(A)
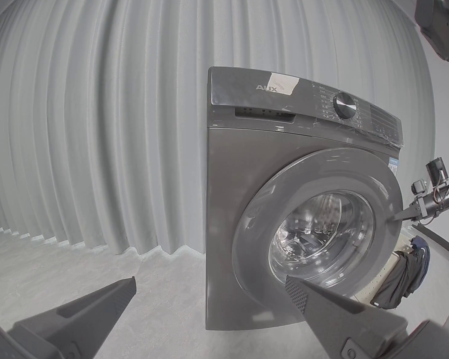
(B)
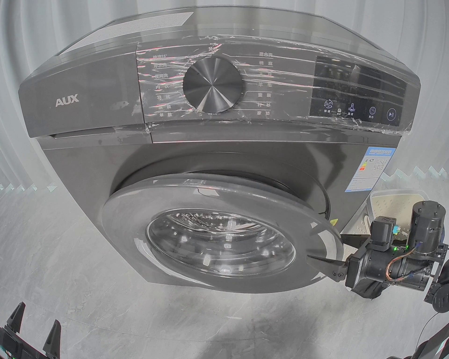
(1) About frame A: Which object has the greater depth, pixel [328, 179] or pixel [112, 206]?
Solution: pixel [112, 206]
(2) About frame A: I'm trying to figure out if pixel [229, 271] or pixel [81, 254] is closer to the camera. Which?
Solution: pixel [229, 271]
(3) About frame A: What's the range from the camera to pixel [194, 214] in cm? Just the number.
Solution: 88.4
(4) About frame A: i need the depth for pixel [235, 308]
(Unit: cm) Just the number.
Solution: 41.6
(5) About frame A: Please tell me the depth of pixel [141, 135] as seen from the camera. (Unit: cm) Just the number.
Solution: 78.7
